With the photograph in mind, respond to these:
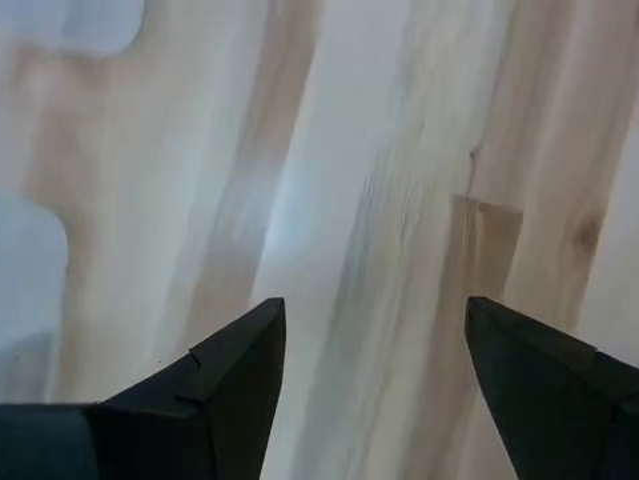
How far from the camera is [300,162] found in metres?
0.229

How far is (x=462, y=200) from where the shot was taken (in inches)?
8.96

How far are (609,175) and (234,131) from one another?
0.202 metres

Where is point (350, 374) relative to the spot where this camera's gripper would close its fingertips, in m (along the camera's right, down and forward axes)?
(0.003, 0.051, 0.121)

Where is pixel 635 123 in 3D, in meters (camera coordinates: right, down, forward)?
(0.171, -0.063, 0.225)

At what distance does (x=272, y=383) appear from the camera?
0.092 meters

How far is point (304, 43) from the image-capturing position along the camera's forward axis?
0.751 ft

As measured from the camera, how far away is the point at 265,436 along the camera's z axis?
8.7cm

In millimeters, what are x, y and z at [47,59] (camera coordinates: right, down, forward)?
(-143, -95, 231)

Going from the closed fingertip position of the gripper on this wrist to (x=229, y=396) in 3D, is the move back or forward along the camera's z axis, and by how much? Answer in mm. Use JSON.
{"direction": "back", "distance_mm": 42}

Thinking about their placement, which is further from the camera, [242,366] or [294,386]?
[294,386]

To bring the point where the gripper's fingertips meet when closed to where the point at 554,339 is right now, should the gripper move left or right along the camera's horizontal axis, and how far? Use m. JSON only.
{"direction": "right", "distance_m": 0.029}

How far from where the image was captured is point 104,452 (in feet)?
0.126

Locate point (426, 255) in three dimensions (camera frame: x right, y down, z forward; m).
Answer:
(0.057, 0.008, 0.228)

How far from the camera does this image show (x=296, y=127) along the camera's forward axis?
22.9 centimetres

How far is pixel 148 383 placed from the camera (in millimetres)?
65

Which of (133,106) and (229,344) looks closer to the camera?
(229,344)

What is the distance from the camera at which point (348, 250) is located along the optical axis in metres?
0.229

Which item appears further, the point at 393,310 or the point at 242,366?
the point at 393,310

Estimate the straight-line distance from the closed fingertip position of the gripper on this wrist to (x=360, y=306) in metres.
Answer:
0.121

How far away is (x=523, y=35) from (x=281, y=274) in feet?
0.596

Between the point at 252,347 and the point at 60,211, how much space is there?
7.93 inches

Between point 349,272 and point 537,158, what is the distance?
0.387 ft

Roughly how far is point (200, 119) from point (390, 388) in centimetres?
17.5

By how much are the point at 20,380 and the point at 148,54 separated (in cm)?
17.3
